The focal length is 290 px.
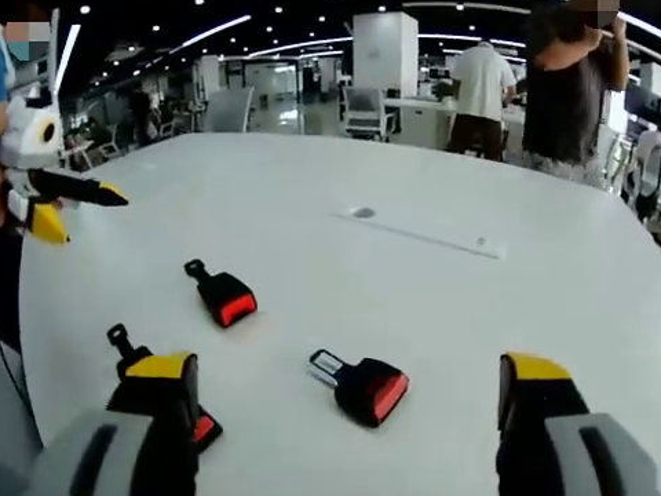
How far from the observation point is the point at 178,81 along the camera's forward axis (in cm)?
520.9

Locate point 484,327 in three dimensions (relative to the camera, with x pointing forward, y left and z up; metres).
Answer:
(0.282, -0.168, -0.090)

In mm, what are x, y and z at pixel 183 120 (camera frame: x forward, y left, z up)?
(5014, 3033, 2566)

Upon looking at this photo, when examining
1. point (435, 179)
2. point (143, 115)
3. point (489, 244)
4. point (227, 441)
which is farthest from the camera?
point (143, 115)

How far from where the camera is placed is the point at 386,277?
370mm

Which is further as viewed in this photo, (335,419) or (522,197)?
(522,197)

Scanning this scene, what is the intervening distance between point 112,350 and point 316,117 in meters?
5.556

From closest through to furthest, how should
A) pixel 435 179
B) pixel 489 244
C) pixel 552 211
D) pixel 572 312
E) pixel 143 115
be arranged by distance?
pixel 572 312 < pixel 489 244 < pixel 552 211 < pixel 435 179 < pixel 143 115

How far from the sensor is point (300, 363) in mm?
264

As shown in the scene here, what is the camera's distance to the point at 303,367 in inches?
10.24

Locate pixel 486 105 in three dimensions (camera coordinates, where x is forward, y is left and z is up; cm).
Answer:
(210.6, -140.2, 125.9)

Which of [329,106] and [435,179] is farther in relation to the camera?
[329,106]

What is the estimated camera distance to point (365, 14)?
405.3 centimetres

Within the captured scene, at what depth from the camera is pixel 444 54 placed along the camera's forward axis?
4895 mm

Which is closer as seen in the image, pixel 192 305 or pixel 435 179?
pixel 192 305

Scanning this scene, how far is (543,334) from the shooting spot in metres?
0.256

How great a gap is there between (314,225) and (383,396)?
341 millimetres

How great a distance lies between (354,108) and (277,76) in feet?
12.668

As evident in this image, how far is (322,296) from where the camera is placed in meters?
0.344

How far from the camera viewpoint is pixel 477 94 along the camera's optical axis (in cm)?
210.3

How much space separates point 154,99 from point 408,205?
681.5 cm

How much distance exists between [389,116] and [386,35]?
2.623 metres

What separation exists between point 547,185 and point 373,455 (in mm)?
829
